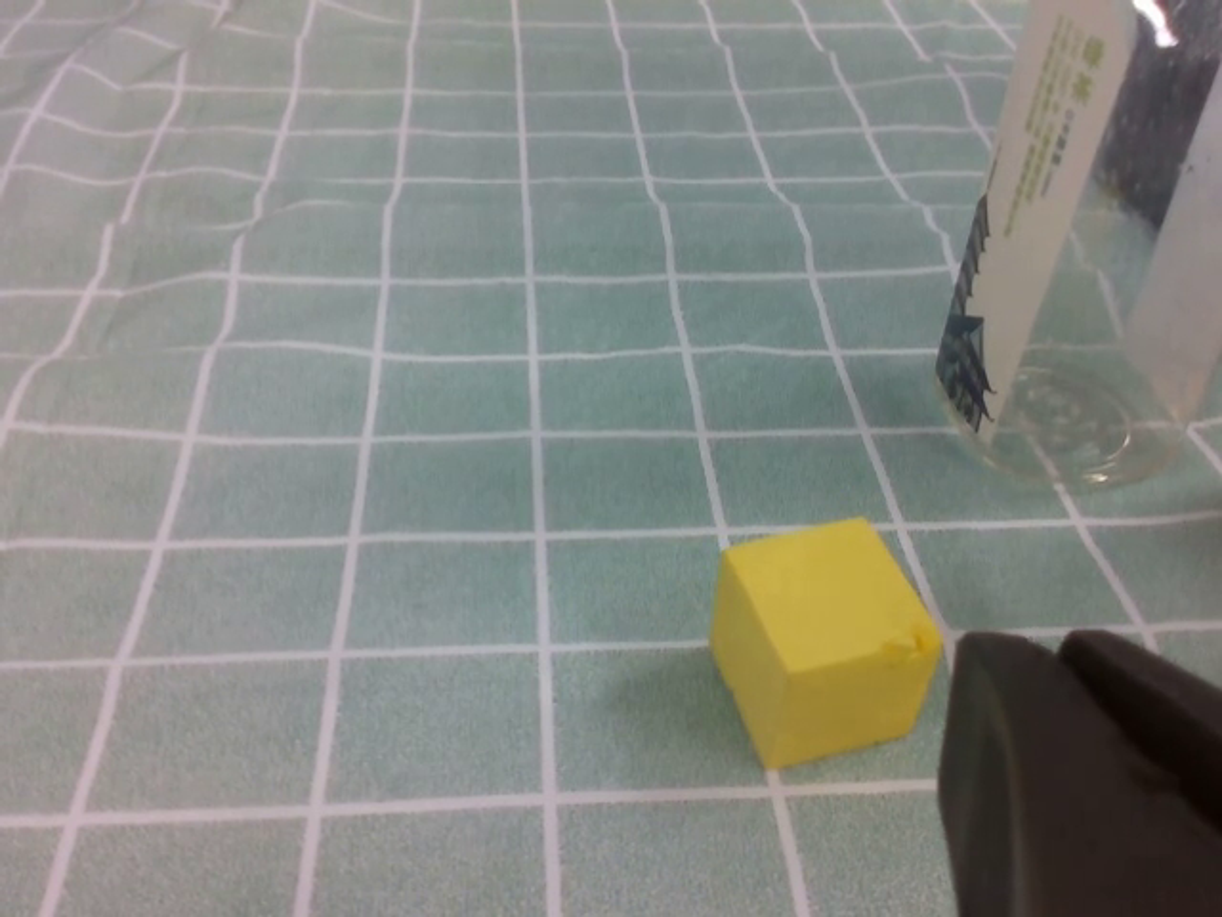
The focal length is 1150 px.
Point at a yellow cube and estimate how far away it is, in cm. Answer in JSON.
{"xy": [821, 640], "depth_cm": 22.7}
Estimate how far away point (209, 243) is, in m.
0.40
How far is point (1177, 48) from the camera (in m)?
0.25
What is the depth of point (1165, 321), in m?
0.29
